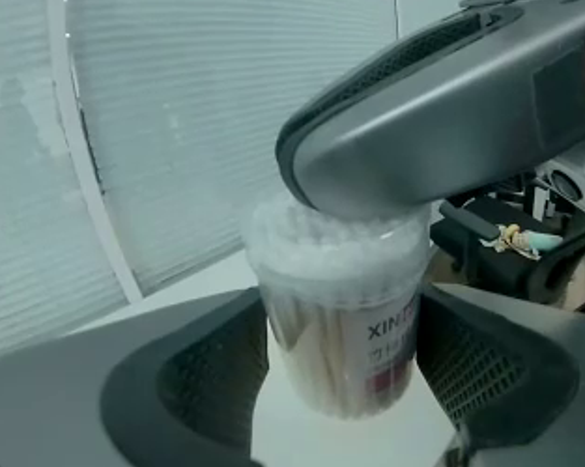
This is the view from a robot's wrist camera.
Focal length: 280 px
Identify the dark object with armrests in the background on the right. It appears to be a black chair.
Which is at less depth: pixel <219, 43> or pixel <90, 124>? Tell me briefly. Looking at pixel <219, 43> and pixel <90, 124>, the camera sits closer to pixel <90, 124>.
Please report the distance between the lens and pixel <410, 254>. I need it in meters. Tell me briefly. The depth of pixel <410, 254> is 0.066 metres.
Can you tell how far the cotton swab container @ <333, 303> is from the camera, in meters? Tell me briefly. The cotton swab container @ <333, 303> appears at a camera distance of 0.071 metres.
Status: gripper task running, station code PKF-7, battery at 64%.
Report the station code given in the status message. PKF-7
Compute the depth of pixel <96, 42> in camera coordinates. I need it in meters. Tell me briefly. Pixel <96, 42> sits 0.401 metres from the camera.
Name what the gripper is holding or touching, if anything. A clear tub of thin sticks
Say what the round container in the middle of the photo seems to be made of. It seems to be made of clear plastic.
